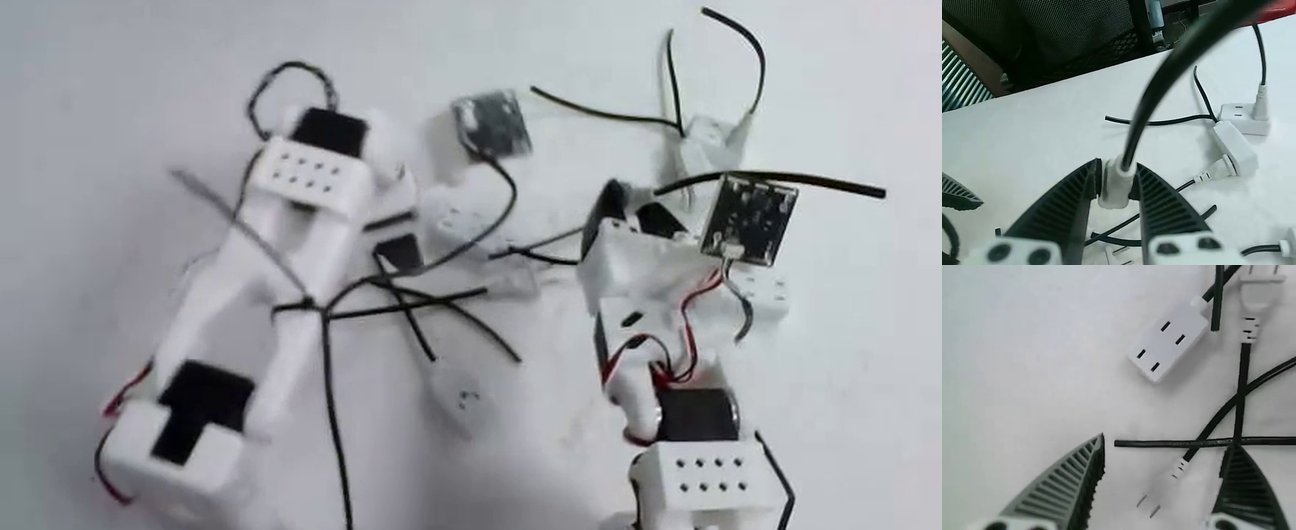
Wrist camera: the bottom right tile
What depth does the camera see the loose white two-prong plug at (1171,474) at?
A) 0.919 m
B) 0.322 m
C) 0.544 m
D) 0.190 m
D) 0.190 m
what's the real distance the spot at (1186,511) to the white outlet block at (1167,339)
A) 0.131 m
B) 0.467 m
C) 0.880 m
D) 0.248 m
A) 0.131 m
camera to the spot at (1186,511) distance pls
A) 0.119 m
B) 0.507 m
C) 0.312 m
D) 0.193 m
D) 0.193 m
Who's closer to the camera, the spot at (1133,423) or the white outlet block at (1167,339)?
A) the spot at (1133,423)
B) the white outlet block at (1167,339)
B) the white outlet block at (1167,339)
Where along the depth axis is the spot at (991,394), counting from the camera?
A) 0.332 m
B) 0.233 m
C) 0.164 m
B) 0.233 m
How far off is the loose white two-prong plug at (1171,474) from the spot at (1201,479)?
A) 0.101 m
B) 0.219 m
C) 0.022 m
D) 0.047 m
C) 0.022 m
